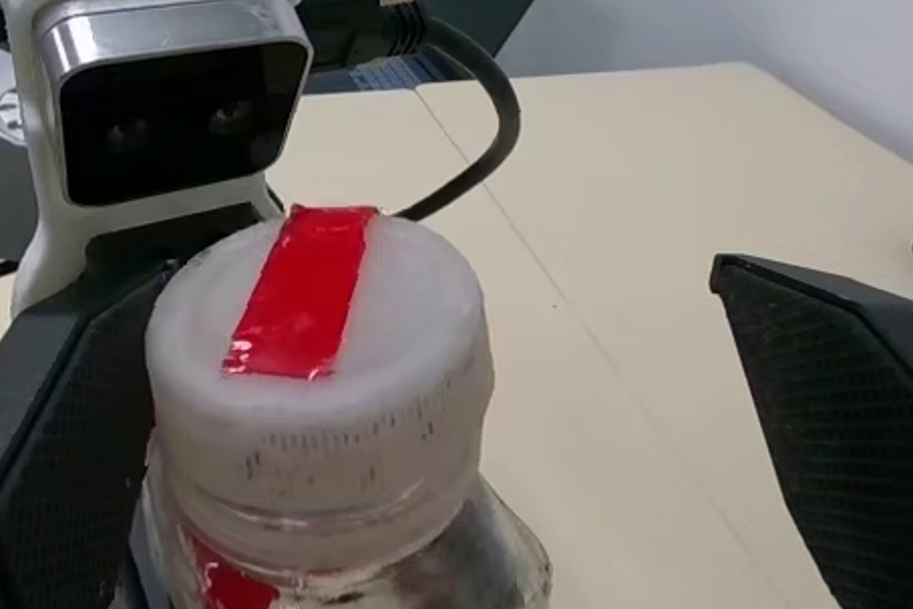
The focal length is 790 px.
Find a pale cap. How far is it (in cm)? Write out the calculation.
Position in the image: (421, 350)
Opposite edges: (156, 403), (491, 385)
Span in the image = sqrt((491 - 156)**2 + (403 - 385)**2) = 335 px
Physical span ~ 3.5 cm
Distance from the camera = focal length * physical span / span in the image = 790 * 3.5 / 335 = 8.3 cm
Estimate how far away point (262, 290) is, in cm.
8.6
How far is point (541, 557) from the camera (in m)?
0.098
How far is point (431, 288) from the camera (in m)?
0.085
